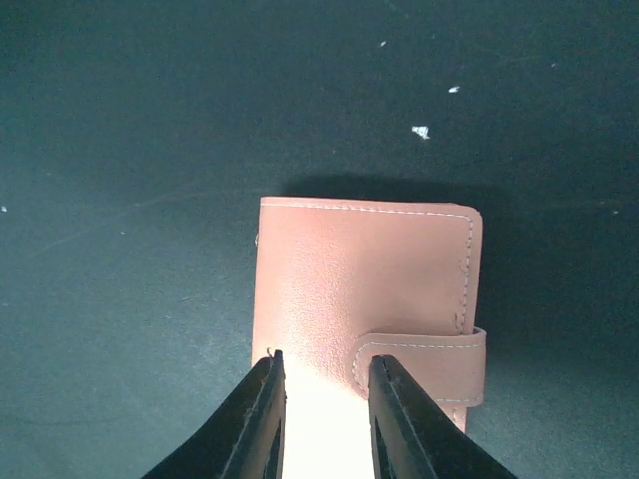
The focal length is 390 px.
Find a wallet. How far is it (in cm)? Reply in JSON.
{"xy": [362, 279], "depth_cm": 12.6}
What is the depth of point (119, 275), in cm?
17.9
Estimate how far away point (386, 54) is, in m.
0.14
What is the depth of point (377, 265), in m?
0.12
